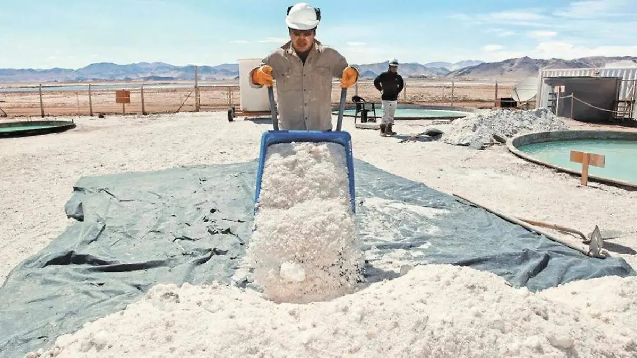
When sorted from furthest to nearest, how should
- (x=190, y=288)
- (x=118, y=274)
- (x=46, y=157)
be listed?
(x=46, y=157) → (x=118, y=274) → (x=190, y=288)

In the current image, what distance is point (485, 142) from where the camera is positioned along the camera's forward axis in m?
9.05

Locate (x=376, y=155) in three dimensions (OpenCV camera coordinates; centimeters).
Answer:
(101, -42, 829)

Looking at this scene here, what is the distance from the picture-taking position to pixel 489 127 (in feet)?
31.2

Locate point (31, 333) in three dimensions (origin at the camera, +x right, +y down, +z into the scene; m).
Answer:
(-1.58, 0.85, 2.62)

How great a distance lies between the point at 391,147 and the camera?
29.7 feet

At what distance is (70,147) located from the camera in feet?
29.5

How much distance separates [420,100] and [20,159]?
76.6 ft

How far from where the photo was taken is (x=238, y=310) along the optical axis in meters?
2.36

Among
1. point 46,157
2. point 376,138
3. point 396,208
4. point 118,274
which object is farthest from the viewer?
point 376,138

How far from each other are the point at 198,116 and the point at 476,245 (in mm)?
12742

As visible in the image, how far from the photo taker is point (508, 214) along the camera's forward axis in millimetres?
4977

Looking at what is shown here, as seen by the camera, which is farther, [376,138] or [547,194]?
[376,138]

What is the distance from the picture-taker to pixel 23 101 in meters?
29.3

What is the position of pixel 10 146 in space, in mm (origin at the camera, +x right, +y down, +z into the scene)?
(-5983, -630, 9234)

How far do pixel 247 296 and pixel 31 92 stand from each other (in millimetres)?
43090

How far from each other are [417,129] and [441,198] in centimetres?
681

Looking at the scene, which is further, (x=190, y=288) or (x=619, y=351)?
(x=190, y=288)

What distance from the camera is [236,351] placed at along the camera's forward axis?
203cm

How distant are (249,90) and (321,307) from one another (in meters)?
11.8

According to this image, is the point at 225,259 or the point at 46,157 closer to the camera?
the point at 225,259

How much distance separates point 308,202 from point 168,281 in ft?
3.82

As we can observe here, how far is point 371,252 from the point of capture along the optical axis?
152 inches
